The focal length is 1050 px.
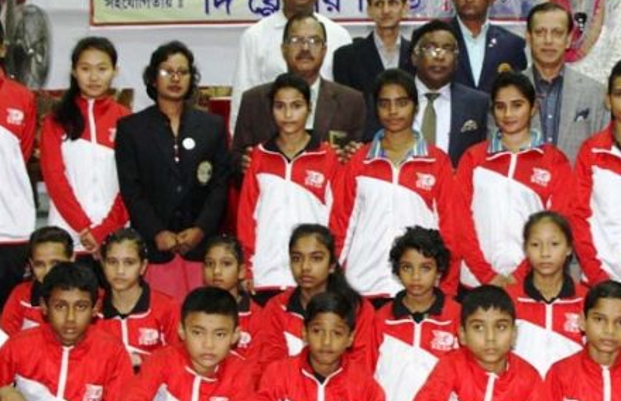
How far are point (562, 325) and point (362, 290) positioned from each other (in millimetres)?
780

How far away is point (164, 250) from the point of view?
4.12 metres

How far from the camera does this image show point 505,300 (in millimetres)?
3177

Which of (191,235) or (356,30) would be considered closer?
(191,235)

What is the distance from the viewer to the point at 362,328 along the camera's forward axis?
3516mm

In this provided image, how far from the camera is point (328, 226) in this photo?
3.92 meters

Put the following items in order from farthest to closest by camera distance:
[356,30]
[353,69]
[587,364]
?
[356,30], [353,69], [587,364]

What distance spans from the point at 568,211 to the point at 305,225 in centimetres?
93

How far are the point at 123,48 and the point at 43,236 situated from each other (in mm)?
2981

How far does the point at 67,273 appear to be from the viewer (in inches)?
139

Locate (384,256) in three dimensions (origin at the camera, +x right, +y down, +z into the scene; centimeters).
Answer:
(27, 20, 383)

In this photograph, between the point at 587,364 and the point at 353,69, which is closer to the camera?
the point at 587,364

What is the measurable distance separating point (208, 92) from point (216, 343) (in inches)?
129

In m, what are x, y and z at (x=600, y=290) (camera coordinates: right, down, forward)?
(0.86, 0.27, 3.06)

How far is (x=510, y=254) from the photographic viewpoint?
369 centimetres

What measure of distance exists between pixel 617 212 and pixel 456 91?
838 millimetres

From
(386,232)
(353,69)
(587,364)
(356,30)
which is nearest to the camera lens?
(587,364)

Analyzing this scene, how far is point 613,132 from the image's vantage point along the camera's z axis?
142 inches

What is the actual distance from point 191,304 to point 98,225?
0.97 m

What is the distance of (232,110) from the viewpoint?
15.9 ft

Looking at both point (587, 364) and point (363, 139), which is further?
point (363, 139)

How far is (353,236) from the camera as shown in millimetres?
3900

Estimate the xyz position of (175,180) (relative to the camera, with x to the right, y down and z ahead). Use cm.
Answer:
(-51, -8, 413)
